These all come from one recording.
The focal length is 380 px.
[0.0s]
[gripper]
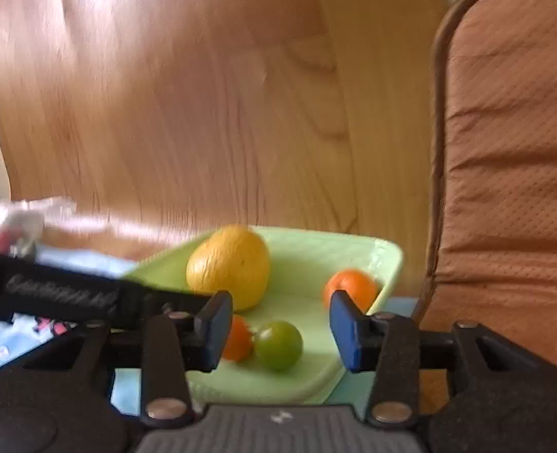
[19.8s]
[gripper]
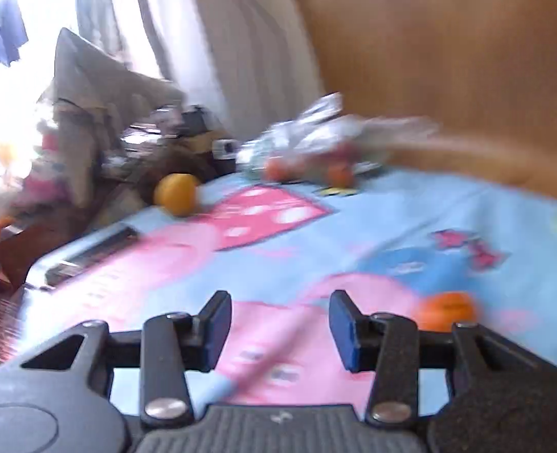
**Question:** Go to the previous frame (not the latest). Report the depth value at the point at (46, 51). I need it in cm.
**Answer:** Around 41 cm.

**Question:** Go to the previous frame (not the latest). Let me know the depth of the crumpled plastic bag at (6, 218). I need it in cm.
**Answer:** Depth: 43 cm.

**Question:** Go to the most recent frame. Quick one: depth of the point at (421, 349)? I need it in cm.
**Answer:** Its depth is about 9 cm.

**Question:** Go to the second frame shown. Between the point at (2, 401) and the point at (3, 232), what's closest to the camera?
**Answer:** It looks like the point at (2, 401) is nearer.

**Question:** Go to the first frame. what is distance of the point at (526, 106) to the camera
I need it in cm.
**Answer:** About 20 cm from the camera.

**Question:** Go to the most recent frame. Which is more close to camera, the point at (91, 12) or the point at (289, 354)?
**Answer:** The point at (289, 354), I think.

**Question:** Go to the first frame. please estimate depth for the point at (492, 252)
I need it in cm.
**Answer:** That's 25 cm.

